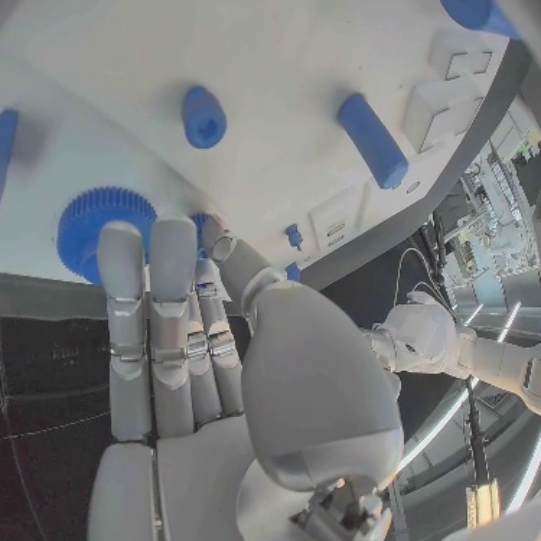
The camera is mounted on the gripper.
Estimate the camera's range to the spot at pixel (x=183, y=143).
A: 9.7 cm
B: 14.3 cm
C: 6.6 cm

C

Tell me whether the spot at pixel (x=189, y=199) is closer to the camera than the spot at pixel (x=375, y=204).
A: Yes
B: No

A

I'm trying to tell which is farther from the camera, the spot at pixel (x=323, y=157) or the spot at pixel (x=271, y=207).
A: the spot at pixel (x=271, y=207)
B: the spot at pixel (x=323, y=157)

A

Which one is farther, camera-wise: the spot at pixel (x=305, y=240) or the spot at pixel (x=279, y=198)?
A: the spot at pixel (x=279, y=198)
B: the spot at pixel (x=305, y=240)

B

